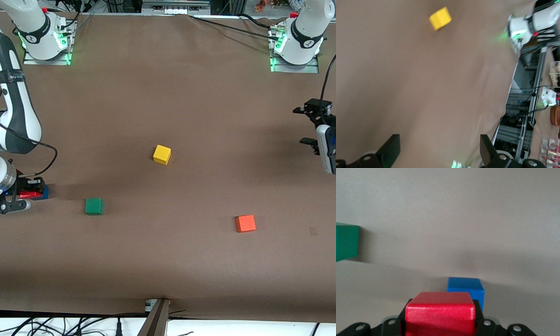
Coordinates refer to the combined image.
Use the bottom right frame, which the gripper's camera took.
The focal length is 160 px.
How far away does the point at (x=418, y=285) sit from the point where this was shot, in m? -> Approximately 0.267 metres.
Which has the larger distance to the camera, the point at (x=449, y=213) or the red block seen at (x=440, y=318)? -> It's the point at (x=449, y=213).
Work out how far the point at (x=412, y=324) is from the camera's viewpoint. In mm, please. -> Estimated at 122 millimetres.
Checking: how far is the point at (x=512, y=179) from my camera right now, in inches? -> Approximately 9.1 inches.
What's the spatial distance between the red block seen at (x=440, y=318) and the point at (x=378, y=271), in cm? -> Best guess: 17.8 centimetres.
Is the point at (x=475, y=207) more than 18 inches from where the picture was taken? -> no
